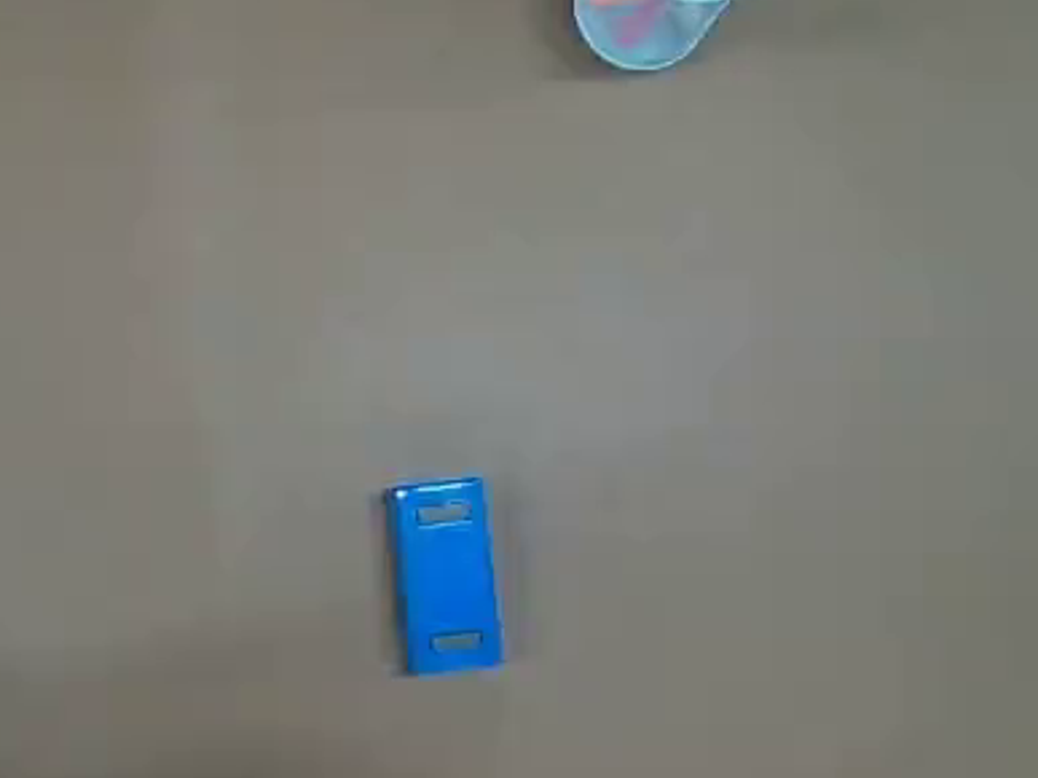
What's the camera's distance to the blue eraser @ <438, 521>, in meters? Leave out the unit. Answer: 0.587
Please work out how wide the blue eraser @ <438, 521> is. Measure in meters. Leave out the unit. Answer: 0.053
